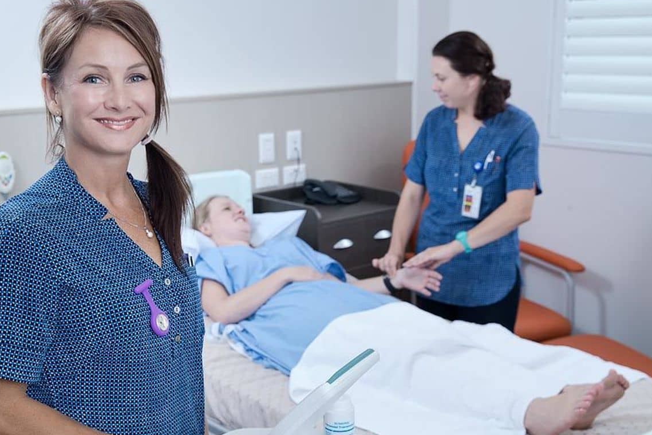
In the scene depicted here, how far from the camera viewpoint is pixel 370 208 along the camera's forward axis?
351 centimetres

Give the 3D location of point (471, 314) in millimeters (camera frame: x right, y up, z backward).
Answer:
(494, -330, -2858)

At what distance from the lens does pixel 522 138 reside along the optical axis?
9.07 ft

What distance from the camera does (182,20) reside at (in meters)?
3.29

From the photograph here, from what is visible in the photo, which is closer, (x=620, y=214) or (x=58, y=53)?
(x=58, y=53)

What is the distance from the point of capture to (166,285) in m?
1.29

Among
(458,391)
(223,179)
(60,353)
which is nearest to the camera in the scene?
(60,353)

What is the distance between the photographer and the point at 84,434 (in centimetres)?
116

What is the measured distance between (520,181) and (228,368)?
1113 millimetres

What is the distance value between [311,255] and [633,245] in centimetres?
141

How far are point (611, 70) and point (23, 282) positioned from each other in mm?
2936

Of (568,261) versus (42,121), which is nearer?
(42,121)

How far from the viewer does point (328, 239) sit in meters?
3.30

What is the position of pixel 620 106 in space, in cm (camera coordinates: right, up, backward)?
(119, 45, -348)

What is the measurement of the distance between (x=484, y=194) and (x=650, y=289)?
1.08 meters

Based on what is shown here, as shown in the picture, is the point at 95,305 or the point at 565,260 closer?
the point at 95,305

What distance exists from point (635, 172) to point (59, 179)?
2745 mm

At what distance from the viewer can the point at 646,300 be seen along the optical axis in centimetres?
348

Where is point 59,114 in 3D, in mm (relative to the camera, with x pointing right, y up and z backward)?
(-408, 158, -1281)

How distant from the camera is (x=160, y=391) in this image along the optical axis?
126cm

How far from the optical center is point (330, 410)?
1.34 meters

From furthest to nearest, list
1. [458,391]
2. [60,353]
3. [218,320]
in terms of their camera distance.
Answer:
[218,320], [458,391], [60,353]

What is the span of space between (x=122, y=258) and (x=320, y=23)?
107 inches
